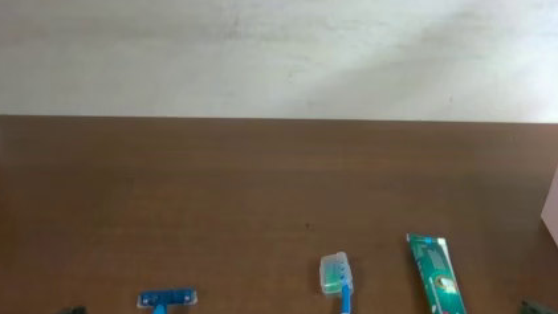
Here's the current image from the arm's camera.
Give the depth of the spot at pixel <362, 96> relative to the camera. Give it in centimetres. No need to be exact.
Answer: It's roughly 61 centimeters from the lens.
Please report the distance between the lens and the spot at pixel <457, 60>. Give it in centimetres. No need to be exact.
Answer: Its depth is about 57 centimeters.
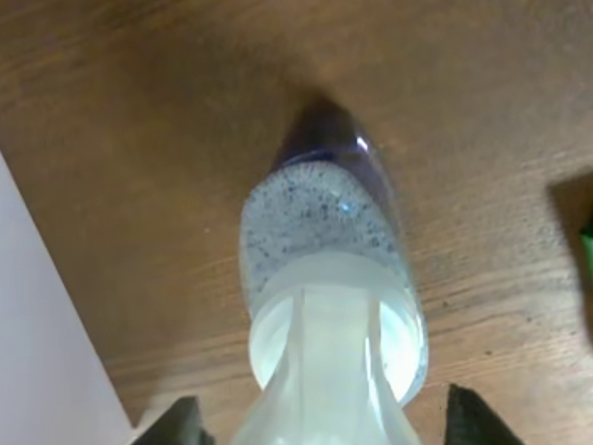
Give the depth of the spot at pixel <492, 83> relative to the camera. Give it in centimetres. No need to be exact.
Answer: It's roughly 22 centimeters from the lens.
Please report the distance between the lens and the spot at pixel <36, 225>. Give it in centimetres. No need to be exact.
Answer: Its depth is about 27 centimeters.
